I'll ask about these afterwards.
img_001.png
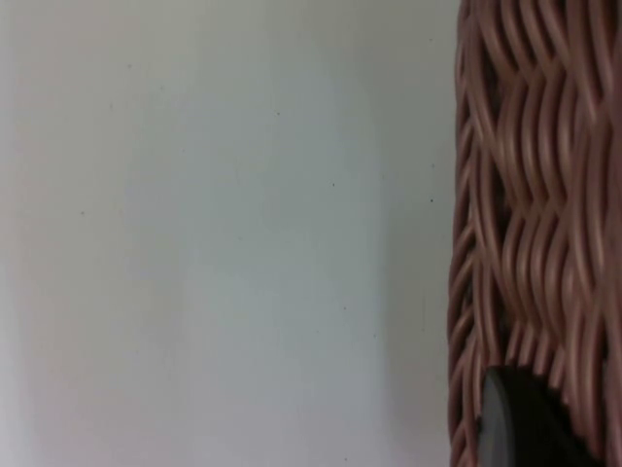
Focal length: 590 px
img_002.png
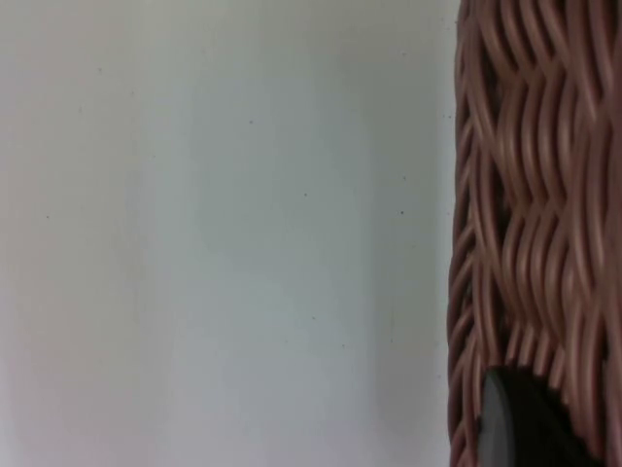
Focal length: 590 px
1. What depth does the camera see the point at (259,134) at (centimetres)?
26.0cm.
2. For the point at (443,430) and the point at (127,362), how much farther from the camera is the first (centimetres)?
8.3cm.
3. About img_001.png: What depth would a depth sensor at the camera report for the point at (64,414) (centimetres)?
23.1cm.
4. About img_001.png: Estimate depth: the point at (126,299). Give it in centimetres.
23.9cm.
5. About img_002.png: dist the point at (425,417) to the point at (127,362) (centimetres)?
16.1cm.
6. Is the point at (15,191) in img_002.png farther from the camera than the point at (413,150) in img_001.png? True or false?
False.
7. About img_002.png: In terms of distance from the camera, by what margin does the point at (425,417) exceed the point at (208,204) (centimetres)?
6.6cm.
